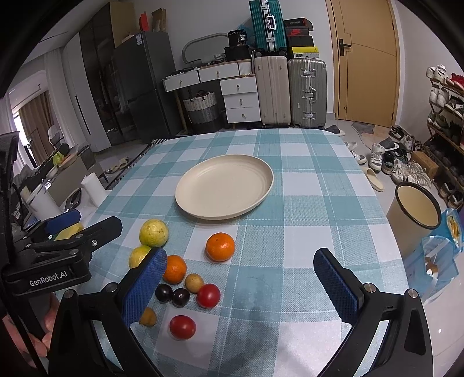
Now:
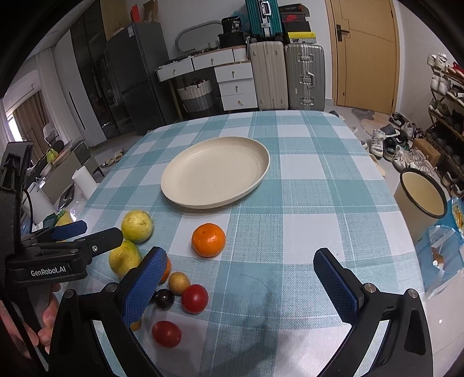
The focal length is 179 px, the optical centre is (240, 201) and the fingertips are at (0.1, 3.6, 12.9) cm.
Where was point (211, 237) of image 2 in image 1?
[223, 244]
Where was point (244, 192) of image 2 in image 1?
[251, 207]
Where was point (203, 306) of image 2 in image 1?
[215, 302]
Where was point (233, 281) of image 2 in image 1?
[241, 282]
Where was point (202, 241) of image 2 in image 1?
[216, 247]
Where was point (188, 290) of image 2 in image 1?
[203, 289]
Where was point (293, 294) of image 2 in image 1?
[291, 293]
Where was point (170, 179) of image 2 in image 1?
[183, 192]
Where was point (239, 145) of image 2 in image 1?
[246, 163]
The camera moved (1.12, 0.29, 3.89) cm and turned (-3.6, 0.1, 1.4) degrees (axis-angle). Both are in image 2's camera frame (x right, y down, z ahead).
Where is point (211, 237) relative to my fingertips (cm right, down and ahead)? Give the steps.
In image 1: (223, 244)
Lens distortion: small
With the camera's turn undone = (223, 244) rotated by (3.6, -0.1, -1.4) degrees = (224, 233)
Shift in x = 224 - 211 = 13 px
Pixels from centre = 224 - 240 = -16 px
Depth = (focal length * move right - pixels from centre * move ahead) / shift = (179 * 1.12 - (-16) * 3.89) / 13 = (200.48 - (-62.24)) / 13 = 262.72 / 13 = 20.2 cm
Right of the camera ~ -3.4 cm
Down from the camera ~ 4.2 cm
Offset = (right, down, depth) - fingertips = (-3.4, 4.2, 20.2) - (0.1, 3.6, 12.9) = (-3.5, 0.6, 7.3) cm
Between the fingers? no
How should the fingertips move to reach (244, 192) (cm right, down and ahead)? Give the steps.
In image 1: (251, 207)
Lens distortion: small
With the camera's turn undone = (251, 207) rotated by (3.6, -0.1, -1.4) degrees = (251, 195)
Shift in x = 251 - 244 = 7 px, too small to triangulate
Estimated depth ~ 24.1 cm
Right of the camera = (x - centre x) * depth / focal length = (244 - 240) * 24.1 / 179 = 0.5 cm
Down from the camera = (y - centre y) * depth / focal length = (192 - 201) * 24.1 / 179 = -1.2 cm
Offset = (right, down, depth) - fingertips = (0.5, -1.2, 24.1) - (0.1, 3.6, 12.9) = (0.4, -4.8, 11.2) cm
Between the fingers? no
